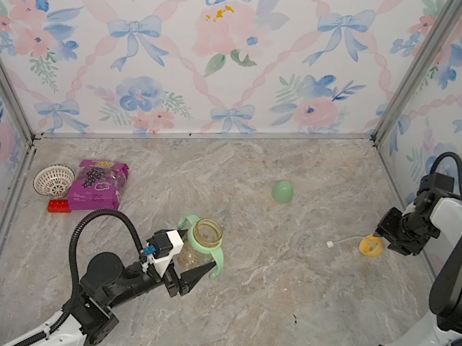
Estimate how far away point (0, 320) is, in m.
0.861
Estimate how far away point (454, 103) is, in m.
0.936
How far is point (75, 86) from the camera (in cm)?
112.4
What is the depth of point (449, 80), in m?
0.954
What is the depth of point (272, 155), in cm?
119.4
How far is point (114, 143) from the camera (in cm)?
122.0
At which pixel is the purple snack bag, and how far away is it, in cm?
(97, 185), 101.9 cm
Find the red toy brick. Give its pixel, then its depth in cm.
(52, 206), 103.2 cm
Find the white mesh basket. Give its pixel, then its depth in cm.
(53, 181), 109.3 cm
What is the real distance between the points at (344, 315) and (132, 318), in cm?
50.3
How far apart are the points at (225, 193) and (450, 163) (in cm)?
59.0
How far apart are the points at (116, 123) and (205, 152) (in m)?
0.316
